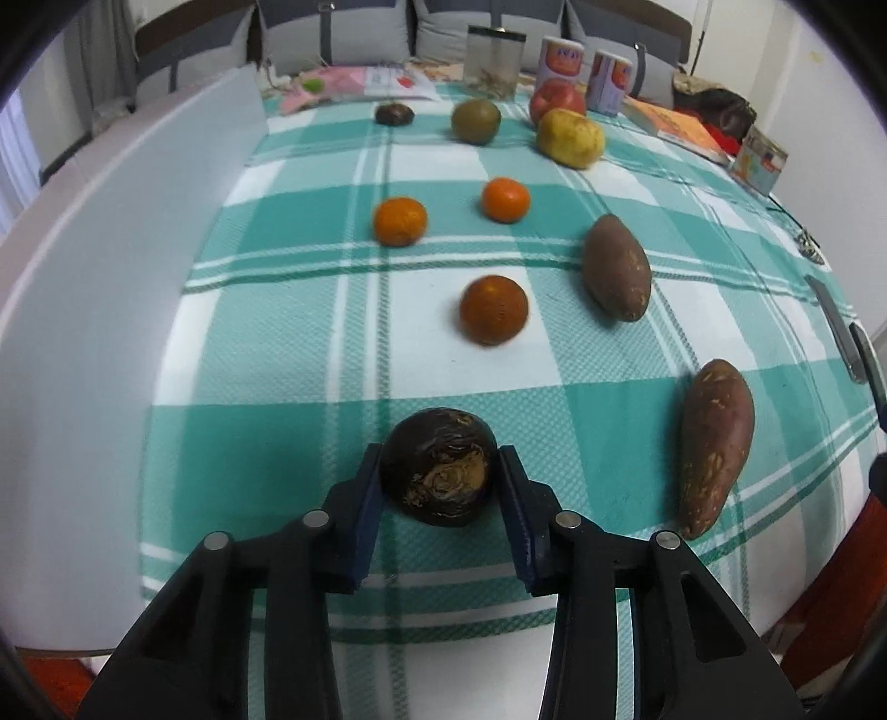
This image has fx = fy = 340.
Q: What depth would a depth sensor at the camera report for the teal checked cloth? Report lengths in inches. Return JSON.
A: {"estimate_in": 6.2}
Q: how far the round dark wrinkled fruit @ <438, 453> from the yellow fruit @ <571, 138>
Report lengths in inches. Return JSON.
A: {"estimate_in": 11.2}
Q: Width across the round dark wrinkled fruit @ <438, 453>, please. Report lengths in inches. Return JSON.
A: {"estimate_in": 1.4}
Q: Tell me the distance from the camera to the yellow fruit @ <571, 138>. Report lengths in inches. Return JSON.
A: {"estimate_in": 9.2}
